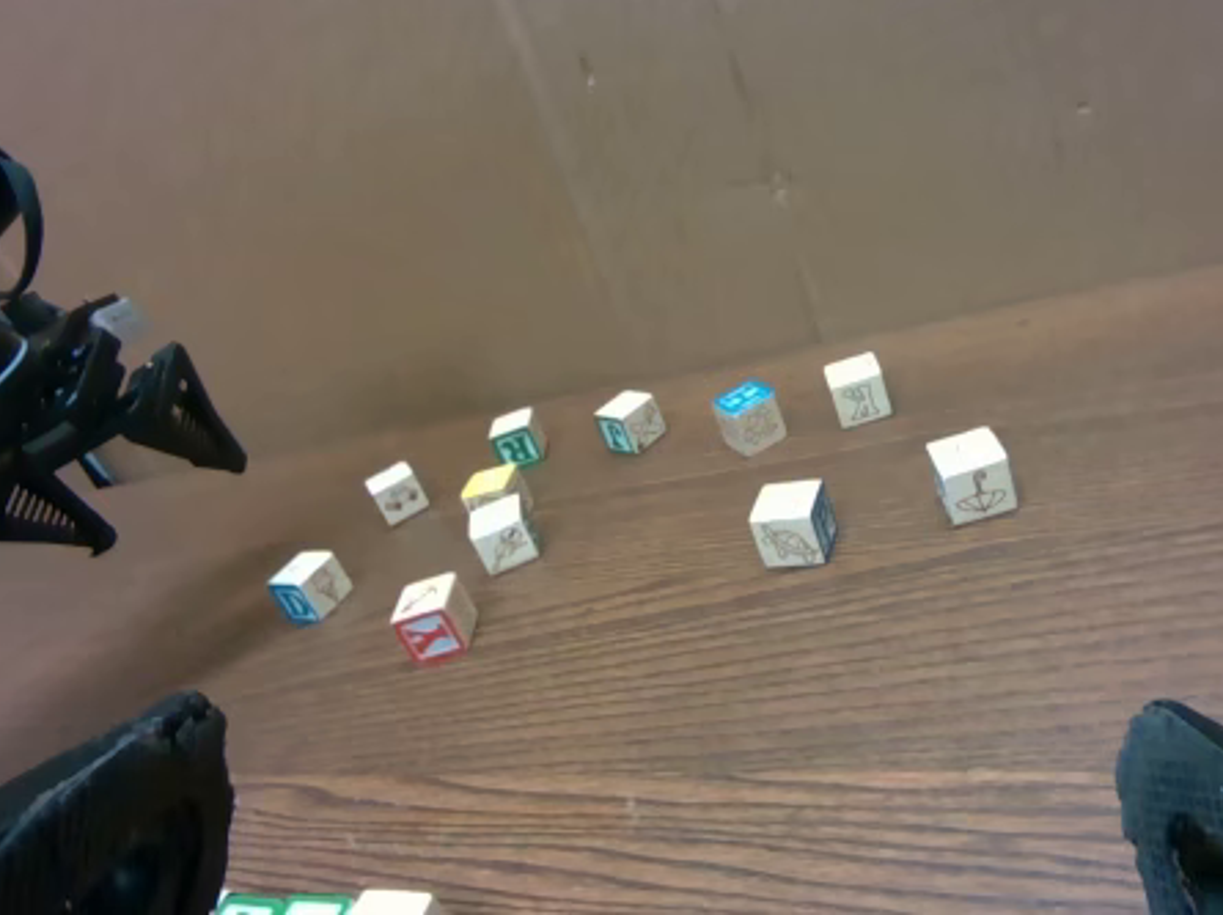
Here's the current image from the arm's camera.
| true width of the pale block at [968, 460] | 3 centimetres |
